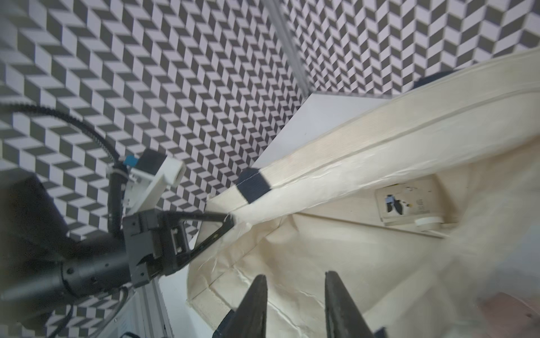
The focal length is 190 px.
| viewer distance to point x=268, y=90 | 63.5 centimetres |
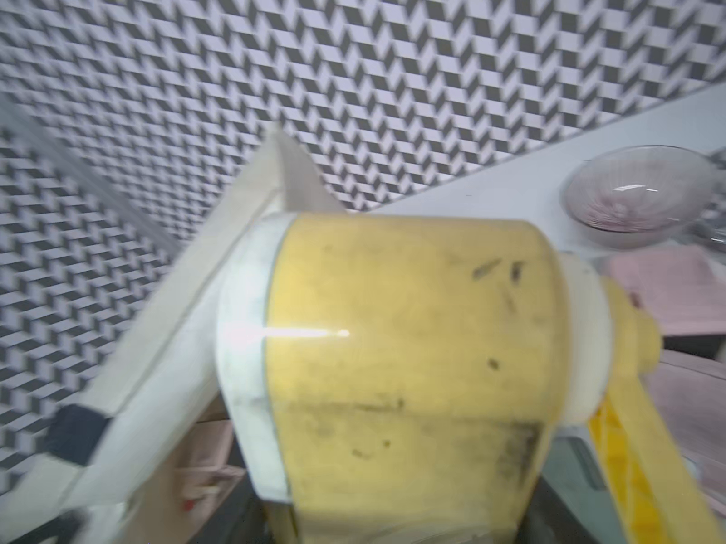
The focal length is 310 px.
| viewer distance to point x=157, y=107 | 51.5 centimetres |
